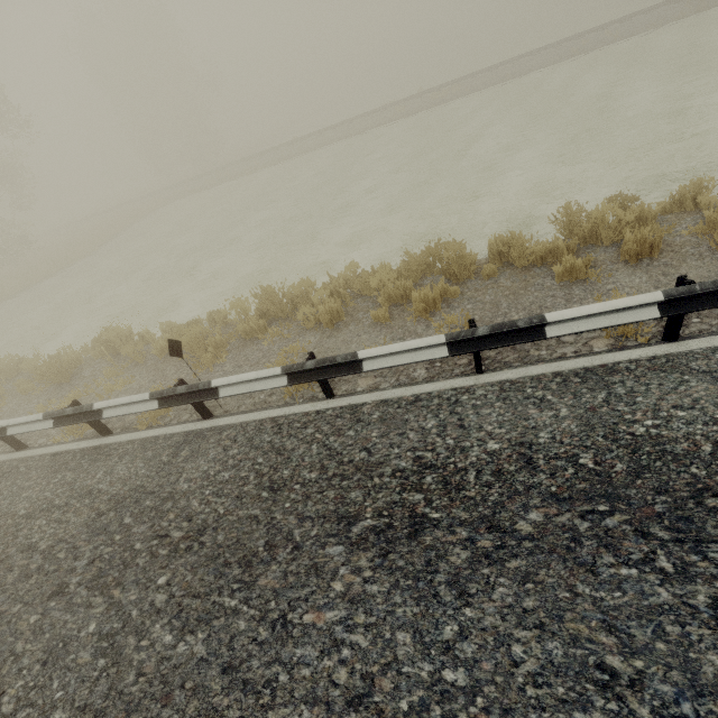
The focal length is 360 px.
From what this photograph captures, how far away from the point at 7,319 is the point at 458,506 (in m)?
23.1

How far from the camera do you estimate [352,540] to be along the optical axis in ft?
10.4

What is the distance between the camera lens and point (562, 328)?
3676mm

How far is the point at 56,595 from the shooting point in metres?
3.67

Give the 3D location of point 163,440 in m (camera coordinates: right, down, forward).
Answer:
(-2.88, 1.20, 5.28)

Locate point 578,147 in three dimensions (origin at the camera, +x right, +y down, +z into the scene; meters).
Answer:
(7.11, -6.86, 11.64)

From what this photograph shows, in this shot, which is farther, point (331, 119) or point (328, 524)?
point (331, 119)

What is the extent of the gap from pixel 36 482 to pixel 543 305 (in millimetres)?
7966

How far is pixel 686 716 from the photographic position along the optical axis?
188 cm

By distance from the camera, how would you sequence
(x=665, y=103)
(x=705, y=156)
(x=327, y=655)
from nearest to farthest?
(x=327, y=655) < (x=705, y=156) < (x=665, y=103)

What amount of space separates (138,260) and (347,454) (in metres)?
19.8

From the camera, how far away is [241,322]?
7.52m

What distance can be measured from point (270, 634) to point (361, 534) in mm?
999

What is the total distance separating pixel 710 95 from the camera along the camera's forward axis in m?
11.6

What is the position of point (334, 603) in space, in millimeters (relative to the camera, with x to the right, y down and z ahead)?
(-189, 1914, 2816)

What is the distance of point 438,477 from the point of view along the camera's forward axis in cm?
340

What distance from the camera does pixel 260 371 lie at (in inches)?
175

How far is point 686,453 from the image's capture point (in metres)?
2.89

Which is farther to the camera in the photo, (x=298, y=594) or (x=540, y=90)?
(x=540, y=90)

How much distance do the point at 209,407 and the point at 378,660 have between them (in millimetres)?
4389

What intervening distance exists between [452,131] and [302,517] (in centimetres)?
2340

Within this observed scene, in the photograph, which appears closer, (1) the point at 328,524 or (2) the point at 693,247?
(1) the point at 328,524

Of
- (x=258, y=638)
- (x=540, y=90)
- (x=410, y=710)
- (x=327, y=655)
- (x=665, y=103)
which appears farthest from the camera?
(x=540, y=90)
